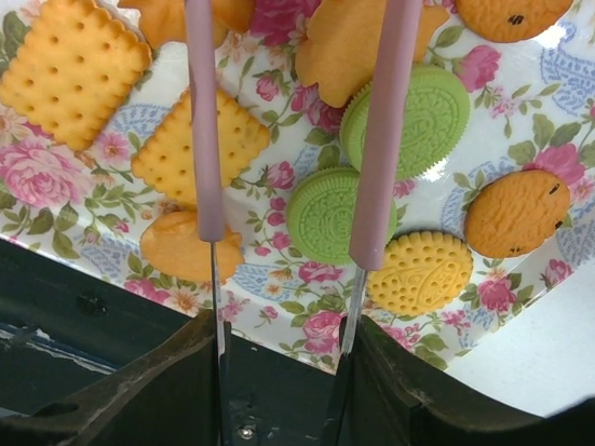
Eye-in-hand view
**Which image half, right or left, should the arm drop a lid in so it shares a side with the round cookie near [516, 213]?**
right

**If the round cookie switched sides relative to the gripper, would it end up on the camera's right?**
no

